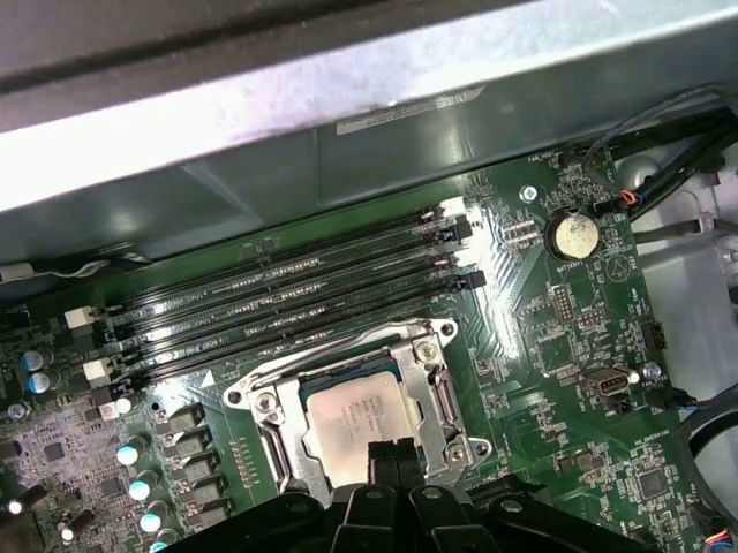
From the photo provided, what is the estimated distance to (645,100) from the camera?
0.529 feet

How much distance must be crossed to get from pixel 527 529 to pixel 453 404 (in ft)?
0.329

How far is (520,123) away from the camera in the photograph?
138mm

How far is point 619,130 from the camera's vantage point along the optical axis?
20.4cm

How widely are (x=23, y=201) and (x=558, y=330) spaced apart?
8.01 inches

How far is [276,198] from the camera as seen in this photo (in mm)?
138

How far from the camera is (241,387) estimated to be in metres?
0.189

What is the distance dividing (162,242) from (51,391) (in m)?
0.081

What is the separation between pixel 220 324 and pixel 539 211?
14.5 centimetres

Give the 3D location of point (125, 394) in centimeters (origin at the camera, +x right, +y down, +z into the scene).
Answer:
(-9.5, 4.5, 17.9)

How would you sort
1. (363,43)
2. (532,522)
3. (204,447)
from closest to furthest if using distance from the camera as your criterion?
(363,43) < (532,522) < (204,447)

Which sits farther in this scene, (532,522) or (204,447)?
(204,447)

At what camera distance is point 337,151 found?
10.6 centimetres

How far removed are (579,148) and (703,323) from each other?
113 millimetres

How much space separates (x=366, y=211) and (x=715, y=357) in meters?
0.193

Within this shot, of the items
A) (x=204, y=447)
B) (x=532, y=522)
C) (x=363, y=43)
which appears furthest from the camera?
(x=204, y=447)

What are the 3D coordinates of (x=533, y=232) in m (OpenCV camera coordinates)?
(0.074, -0.022, 0.202)

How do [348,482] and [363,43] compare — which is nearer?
[363,43]

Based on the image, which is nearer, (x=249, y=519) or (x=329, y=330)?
(x=249, y=519)

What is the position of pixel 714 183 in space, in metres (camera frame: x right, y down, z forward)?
(0.176, -0.049, 0.228)

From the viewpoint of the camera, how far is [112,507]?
0.186 meters

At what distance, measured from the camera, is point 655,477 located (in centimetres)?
21.2

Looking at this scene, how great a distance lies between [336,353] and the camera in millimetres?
191
